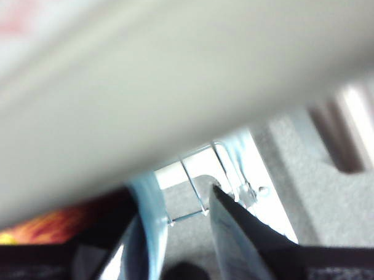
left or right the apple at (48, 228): left
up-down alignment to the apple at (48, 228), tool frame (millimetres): down: 2
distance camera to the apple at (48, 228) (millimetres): 113
